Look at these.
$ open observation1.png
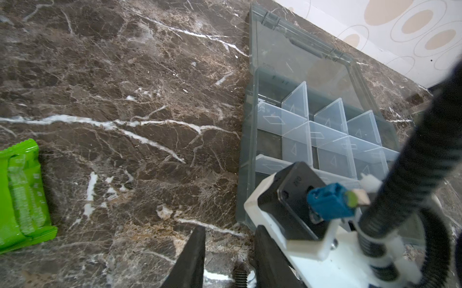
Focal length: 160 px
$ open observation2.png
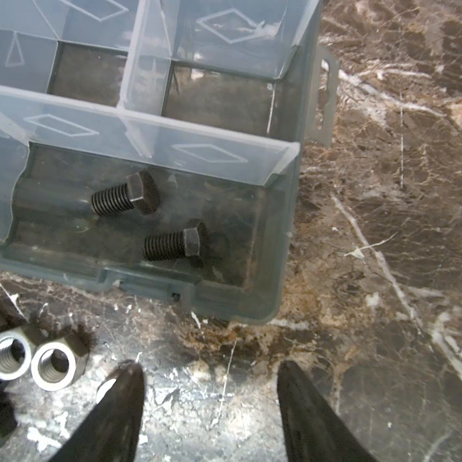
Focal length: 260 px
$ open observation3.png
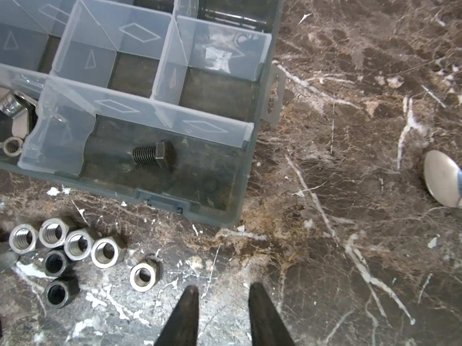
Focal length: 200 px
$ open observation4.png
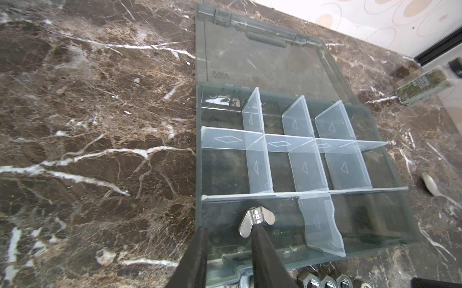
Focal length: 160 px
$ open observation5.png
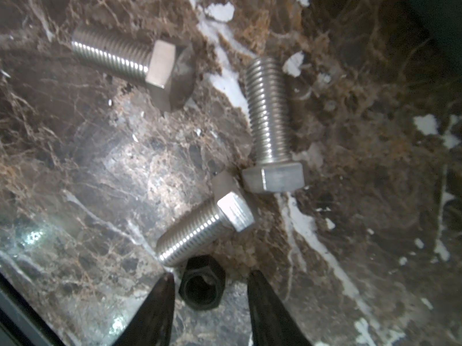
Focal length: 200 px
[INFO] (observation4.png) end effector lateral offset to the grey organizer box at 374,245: right by 17cm
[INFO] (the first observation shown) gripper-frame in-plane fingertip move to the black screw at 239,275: right by 1cm and down by 11cm
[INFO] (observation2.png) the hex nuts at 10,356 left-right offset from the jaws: left by 11cm
